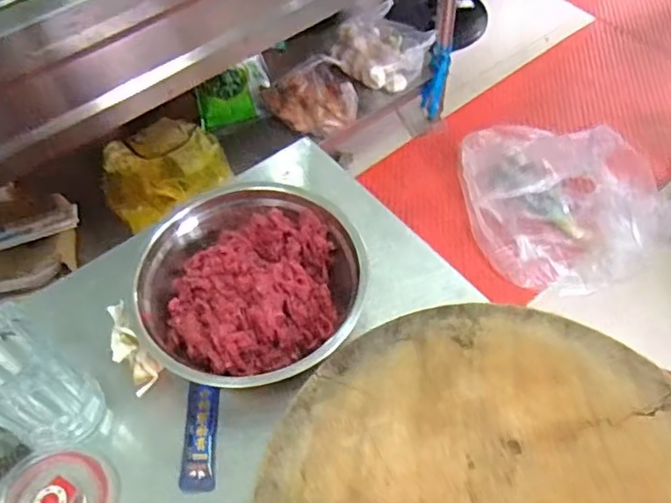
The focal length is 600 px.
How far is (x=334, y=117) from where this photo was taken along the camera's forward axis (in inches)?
61.68

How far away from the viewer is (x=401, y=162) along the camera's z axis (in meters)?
1.733

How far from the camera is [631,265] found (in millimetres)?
1451

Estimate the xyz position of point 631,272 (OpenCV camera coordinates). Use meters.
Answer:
(0.716, 0.052, 1.453)

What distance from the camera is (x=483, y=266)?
1.561m

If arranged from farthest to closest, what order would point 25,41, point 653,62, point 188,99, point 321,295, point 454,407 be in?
point 653,62, point 188,99, point 25,41, point 321,295, point 454,407

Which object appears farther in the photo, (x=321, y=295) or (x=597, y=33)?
(x=597, y=33)

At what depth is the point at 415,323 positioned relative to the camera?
542 millimetres

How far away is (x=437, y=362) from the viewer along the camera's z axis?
52.4cm

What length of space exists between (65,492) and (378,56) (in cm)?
143.2

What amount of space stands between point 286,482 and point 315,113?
47.43 inches

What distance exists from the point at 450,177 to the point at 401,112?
297 millimetres

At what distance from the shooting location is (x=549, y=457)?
482 millimetres

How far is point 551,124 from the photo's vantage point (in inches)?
79.14

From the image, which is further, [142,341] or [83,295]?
[83,295]

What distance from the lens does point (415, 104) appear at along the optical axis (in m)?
1.861

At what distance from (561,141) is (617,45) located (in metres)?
0.796

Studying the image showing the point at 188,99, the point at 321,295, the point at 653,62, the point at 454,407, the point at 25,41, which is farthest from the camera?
the point at 653,62

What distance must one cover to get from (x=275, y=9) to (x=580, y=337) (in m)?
1.364

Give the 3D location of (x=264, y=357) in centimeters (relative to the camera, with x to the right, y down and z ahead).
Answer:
(-6.6, 10.0, 55.9)

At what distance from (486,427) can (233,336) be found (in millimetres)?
236

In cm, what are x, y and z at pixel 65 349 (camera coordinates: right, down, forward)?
(-26.4, 9.7, 58.6)

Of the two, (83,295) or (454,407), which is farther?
(83,295)
